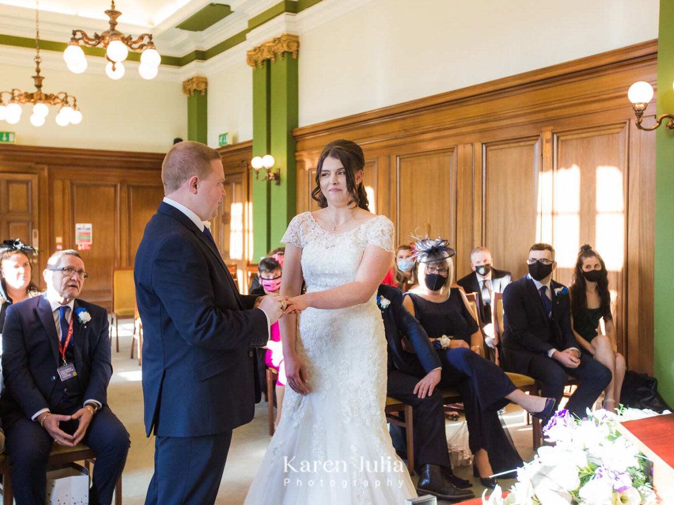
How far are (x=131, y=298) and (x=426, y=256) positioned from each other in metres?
5.44

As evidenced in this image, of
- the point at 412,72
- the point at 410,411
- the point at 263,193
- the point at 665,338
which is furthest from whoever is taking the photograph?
the point at 263,193

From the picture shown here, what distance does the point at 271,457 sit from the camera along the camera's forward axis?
274cm

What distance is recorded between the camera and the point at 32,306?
331 cm

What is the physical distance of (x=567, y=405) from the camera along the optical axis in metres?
4.48

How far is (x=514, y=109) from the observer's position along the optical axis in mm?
6137

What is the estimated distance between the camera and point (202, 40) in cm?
1171

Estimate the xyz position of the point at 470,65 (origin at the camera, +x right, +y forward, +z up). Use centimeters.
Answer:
(141, 664, 198)

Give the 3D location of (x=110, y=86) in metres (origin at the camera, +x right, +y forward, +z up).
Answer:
(-4.25, 11.85, 3.11)

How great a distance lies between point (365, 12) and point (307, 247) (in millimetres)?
6163

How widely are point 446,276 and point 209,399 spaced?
2478 millimetres

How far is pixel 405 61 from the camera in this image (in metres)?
7.49

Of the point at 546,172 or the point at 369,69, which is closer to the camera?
the point at 546,172

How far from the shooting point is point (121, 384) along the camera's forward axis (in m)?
6.56

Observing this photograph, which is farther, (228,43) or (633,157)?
(228,43)

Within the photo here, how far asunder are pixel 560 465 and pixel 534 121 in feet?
16.7

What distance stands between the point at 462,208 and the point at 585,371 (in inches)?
106

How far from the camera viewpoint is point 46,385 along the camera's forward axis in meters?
3.27

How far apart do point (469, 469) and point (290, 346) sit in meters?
2.04

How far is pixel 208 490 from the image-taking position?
7.03 ft

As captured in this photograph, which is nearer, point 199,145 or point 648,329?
point 199,145

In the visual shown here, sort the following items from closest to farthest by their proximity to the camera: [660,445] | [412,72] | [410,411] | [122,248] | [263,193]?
[660,445] → [410,411] → [412,72] → [263,193] → [122,248]

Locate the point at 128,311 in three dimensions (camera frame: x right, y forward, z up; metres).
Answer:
(-2.78, 8.43, -0.79)
